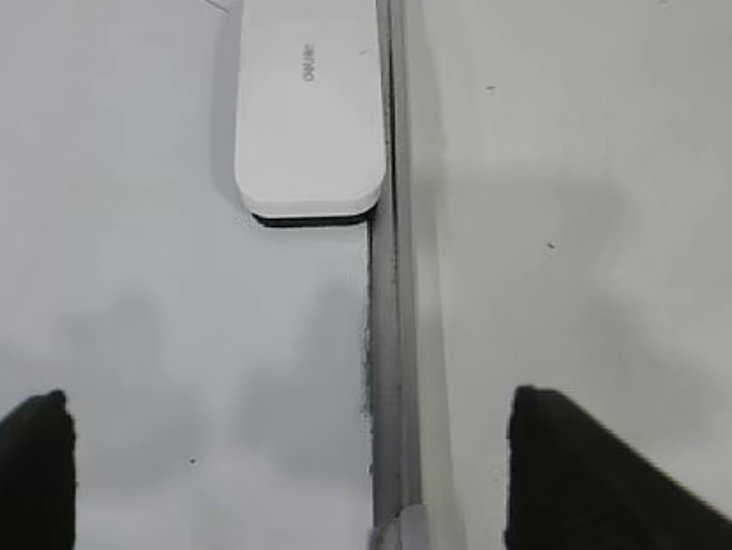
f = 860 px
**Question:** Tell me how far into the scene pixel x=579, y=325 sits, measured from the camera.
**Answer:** Looks like 35.5 cm.

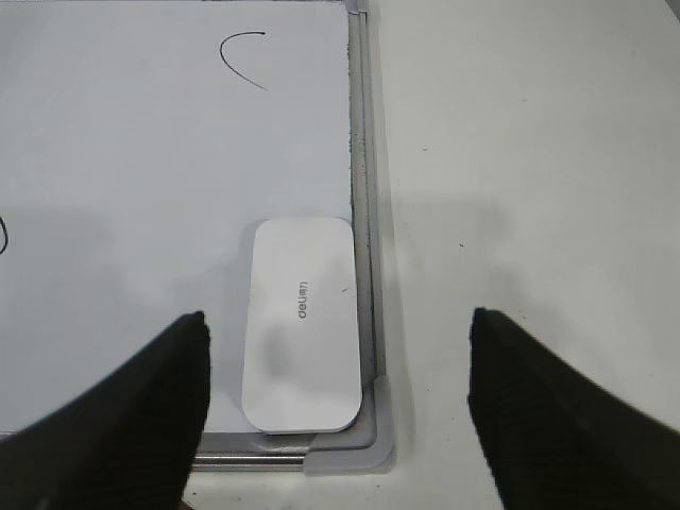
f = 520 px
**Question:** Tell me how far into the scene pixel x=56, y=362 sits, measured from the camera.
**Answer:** Looks like 30.6 cm.

